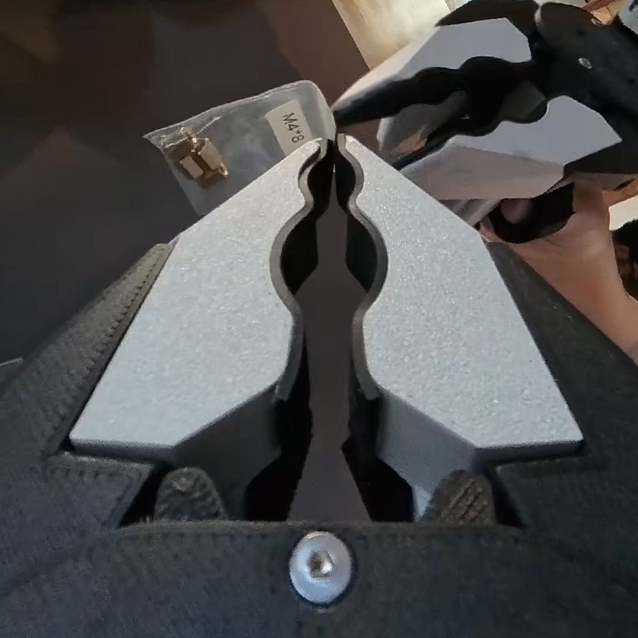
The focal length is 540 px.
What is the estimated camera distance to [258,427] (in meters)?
0.075

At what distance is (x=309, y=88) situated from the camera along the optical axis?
0.135 meters

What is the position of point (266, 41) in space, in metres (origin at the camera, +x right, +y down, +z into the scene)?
(-0.027, -0.139, 0.247)

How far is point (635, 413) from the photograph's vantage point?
0.233 ft

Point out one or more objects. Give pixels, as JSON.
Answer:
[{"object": "small clear plastic bag", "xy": [245, 139]}]

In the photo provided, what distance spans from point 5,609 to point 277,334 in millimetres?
40

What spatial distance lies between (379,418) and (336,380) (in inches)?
5.37

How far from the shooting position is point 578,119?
0.181 m

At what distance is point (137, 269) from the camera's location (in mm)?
92

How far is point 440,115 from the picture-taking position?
0.663ft

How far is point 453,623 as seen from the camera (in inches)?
2.12

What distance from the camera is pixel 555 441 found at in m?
0.069

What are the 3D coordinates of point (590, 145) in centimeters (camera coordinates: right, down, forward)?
(9.5, -6.1, 17.6)
